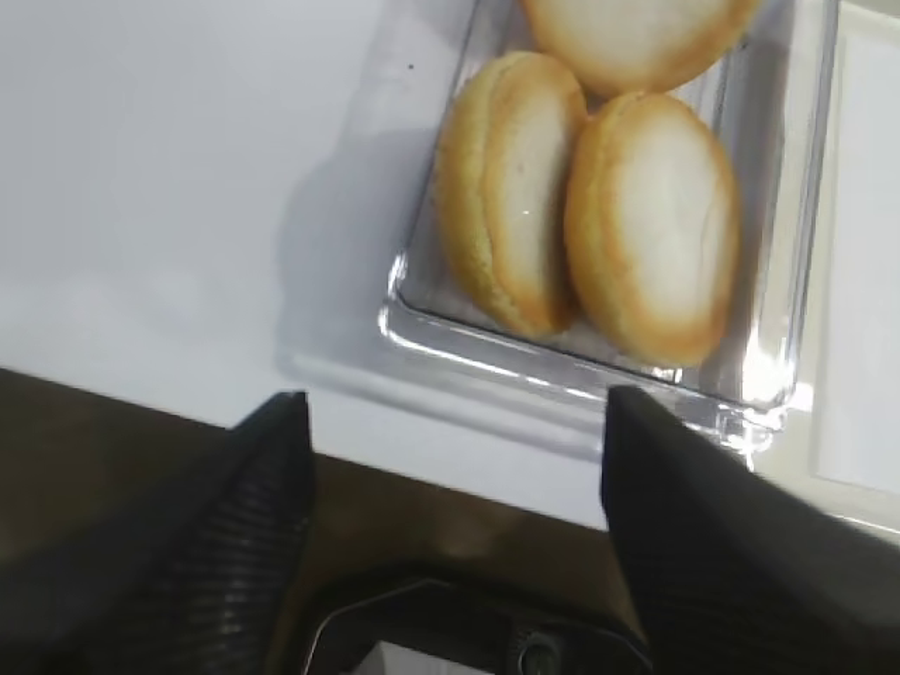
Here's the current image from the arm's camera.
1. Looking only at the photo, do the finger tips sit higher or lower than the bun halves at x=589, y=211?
lower
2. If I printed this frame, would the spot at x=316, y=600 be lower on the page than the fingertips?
yes
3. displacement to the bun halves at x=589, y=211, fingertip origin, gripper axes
0.042 m right, 0.020 m up, 0.103 m forward
